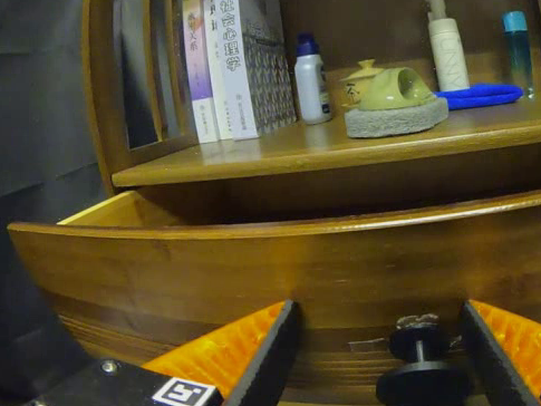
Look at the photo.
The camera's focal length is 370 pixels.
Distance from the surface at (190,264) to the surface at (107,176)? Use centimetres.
20.3 cm
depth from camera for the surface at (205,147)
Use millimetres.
414 mm
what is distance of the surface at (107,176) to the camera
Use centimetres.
32.4 cm
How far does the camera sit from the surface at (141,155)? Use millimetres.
367 mm
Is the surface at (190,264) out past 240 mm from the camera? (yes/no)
no
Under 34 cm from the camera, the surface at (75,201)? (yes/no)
no
